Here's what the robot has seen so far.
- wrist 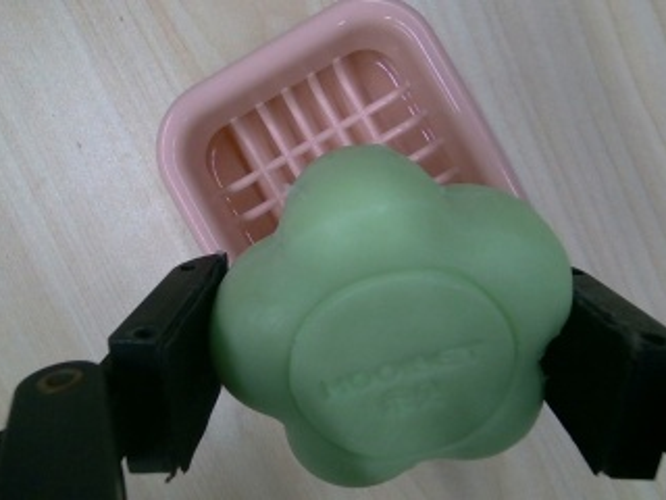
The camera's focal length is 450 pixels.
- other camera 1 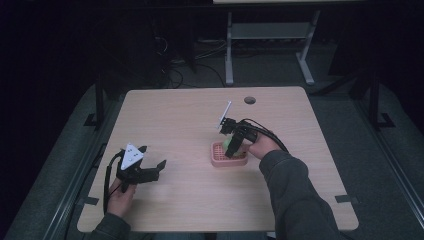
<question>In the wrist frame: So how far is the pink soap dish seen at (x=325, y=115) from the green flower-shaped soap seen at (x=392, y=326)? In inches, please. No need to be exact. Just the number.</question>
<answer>4</answer>
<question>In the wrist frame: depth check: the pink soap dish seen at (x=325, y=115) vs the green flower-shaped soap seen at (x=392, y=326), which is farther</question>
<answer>pink soap dish</answer>
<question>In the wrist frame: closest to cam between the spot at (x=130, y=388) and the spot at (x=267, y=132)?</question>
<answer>spot at (x=130, y=388)</answer>
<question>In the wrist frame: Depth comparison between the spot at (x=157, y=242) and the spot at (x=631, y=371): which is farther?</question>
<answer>spot at (x=157, y=242)</answer>
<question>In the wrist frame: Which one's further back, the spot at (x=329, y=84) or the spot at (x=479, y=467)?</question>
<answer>spot at (x=479, y=467)</answer>
